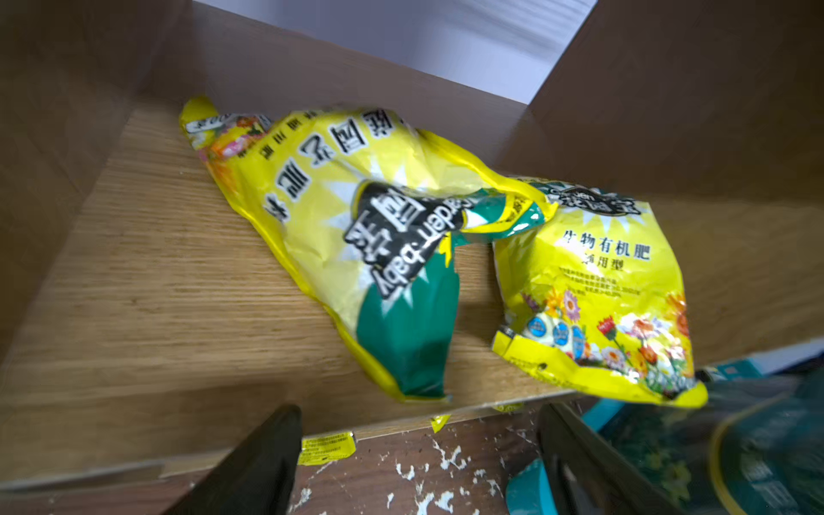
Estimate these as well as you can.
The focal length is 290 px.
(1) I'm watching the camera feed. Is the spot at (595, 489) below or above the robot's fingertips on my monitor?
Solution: below
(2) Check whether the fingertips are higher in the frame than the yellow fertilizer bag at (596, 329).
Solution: no
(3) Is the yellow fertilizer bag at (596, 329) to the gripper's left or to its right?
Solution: right
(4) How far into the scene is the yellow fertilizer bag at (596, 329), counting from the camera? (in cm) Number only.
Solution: 13.3
